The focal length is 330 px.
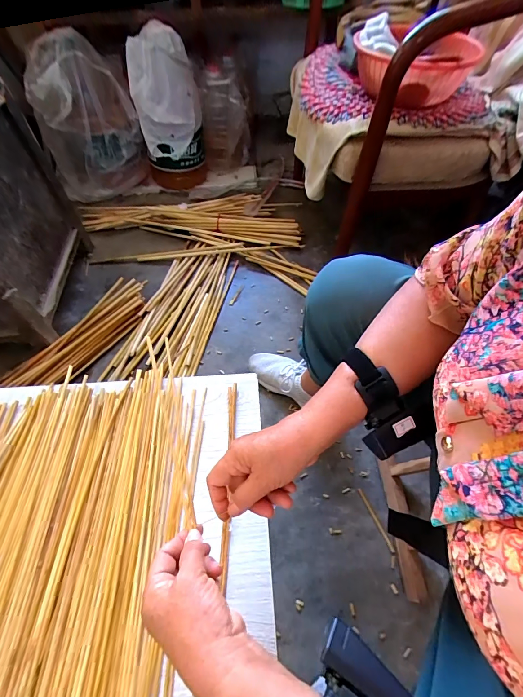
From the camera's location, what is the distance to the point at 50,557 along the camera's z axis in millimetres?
393

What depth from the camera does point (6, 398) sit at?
1.666 ft

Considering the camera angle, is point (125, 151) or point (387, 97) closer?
point (387, 97)

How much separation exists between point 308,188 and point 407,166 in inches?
10.32

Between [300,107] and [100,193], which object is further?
[100,193]

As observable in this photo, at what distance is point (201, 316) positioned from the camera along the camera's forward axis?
3.301 ft

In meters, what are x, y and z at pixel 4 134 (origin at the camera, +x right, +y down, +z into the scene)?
(-0.597, -0.498, 0.756)

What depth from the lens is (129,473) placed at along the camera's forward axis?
44.6cm

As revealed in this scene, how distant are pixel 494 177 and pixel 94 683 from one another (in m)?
1.25

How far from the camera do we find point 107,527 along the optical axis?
16.30 inches

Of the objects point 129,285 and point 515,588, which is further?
point 129,285

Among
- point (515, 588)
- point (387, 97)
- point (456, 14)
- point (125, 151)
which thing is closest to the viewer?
point (515, 588)

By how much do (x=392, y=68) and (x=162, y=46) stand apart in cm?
82.6

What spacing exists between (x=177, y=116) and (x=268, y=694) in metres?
1.41

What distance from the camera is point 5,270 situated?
737 mm

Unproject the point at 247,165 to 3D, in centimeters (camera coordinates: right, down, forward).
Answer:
(-6.4, -85.8, 152.6)

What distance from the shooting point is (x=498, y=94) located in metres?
0.85

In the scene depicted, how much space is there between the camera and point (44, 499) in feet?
1.39

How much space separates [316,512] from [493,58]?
1.26m

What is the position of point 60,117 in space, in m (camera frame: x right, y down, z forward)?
(-0.654, -0.754, 1.063)

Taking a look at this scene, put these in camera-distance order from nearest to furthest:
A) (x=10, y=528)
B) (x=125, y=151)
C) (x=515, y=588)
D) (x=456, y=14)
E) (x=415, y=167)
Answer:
(x=515, y=588) → (x=10, y=528) → (x=456, y=14) → (x=415, y=167) → (x=125, y=151)

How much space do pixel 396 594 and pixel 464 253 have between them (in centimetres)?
66.3

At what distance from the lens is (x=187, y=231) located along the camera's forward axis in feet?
3.83
